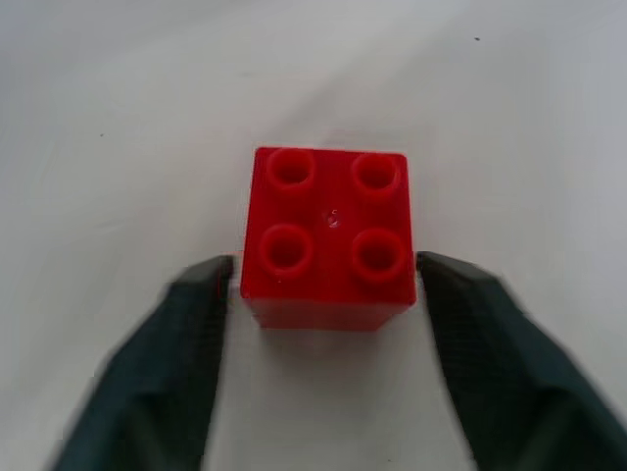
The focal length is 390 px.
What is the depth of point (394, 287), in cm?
7.9
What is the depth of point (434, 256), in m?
0.095
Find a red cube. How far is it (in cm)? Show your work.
Pixel: (327, 236)
Endpoints: (244, 236), (412, 242)
Span in the image = √((412 − 244)² + (242 − 236)²) = 168 px
Physical span ≈ 3.6 cm
Distance = focal length × physical span ÷ span in the image = 390 × 3.6 ÷ 168 = 8.4 cm
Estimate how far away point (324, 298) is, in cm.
7.9
